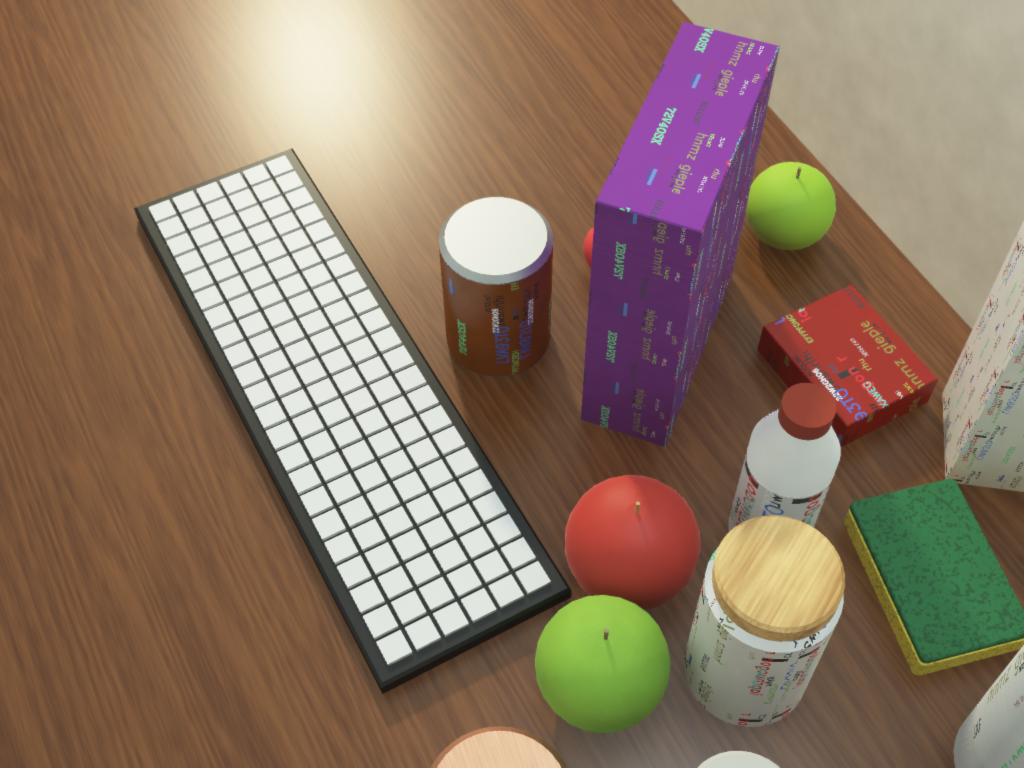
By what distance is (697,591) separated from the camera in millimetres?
813

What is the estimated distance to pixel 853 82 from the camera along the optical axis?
148.1cm

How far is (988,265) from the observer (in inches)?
54.74

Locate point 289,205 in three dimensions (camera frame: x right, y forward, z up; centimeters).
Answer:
(-16.8, 98.2, 13.5)

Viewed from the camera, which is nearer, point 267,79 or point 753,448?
point 753,448

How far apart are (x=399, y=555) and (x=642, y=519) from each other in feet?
0.523

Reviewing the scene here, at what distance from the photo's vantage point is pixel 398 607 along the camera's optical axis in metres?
0.790

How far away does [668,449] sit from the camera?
0.873 metres

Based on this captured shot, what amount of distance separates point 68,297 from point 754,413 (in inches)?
19.71

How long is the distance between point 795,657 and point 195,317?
48.4cm

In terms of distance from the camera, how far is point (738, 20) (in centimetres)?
165.2

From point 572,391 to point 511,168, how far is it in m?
0.216

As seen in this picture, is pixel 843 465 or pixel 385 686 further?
pixel 843 465

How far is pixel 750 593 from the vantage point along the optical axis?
26.20 inches

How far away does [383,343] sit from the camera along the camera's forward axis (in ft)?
2.965

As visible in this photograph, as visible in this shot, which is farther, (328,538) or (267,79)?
(267,79)

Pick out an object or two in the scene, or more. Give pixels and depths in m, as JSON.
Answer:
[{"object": "box", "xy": [848, 361], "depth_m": 0.878}, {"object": "jar", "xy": [763, 619], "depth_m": 0.657}]

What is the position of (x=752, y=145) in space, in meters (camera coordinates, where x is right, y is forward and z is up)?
(0.149, 0.805, 0.148)
